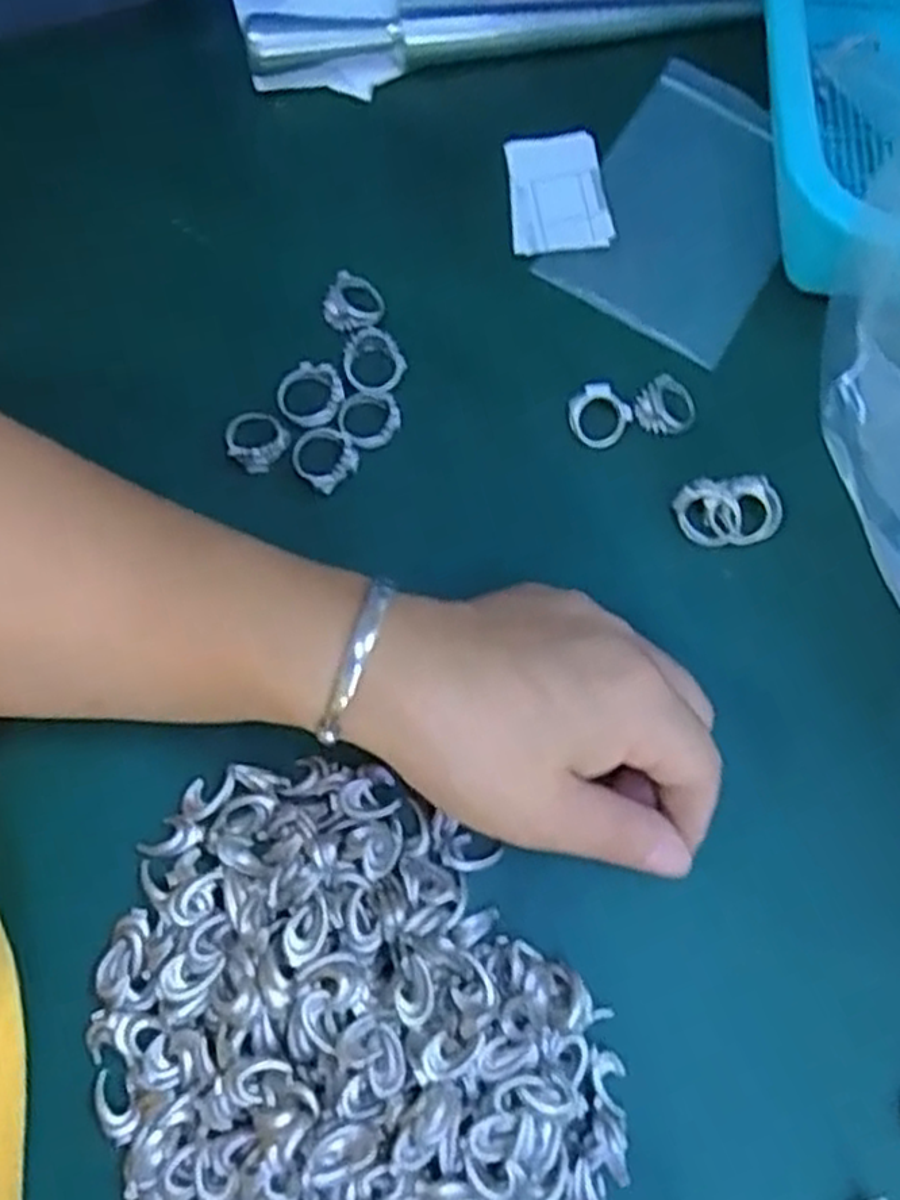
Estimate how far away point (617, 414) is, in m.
0.346
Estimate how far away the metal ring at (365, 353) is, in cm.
35.2
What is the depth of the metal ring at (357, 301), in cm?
35.7
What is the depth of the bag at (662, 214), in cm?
38.6
